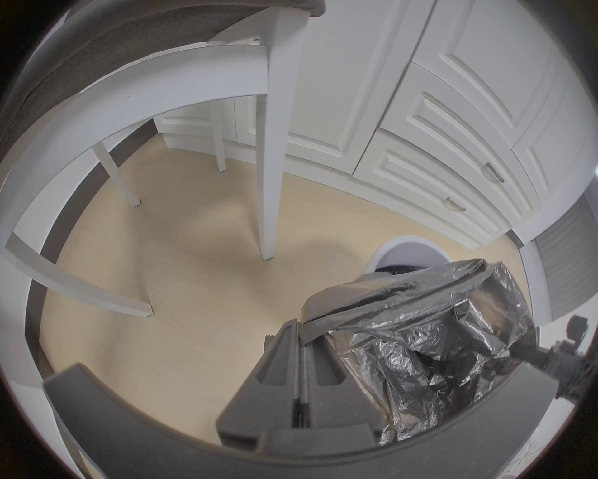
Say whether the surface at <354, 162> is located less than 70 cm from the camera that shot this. Yes
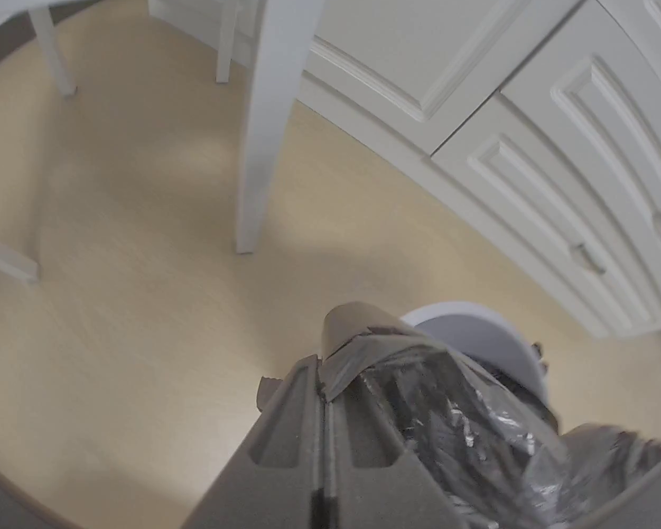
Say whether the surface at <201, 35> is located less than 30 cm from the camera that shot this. No
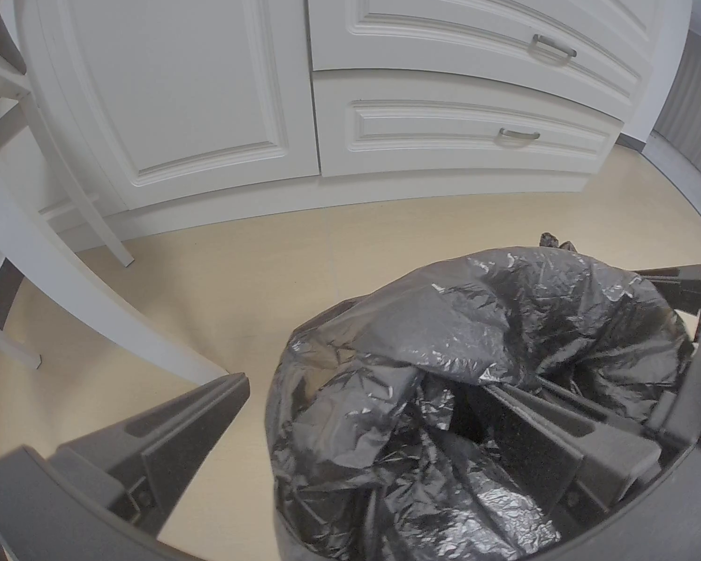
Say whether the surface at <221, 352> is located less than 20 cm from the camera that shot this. No
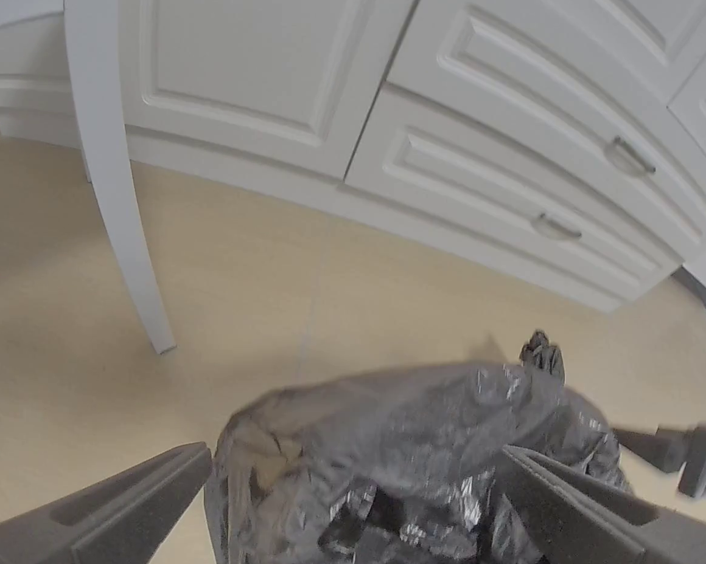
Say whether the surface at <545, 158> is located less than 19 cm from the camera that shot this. No
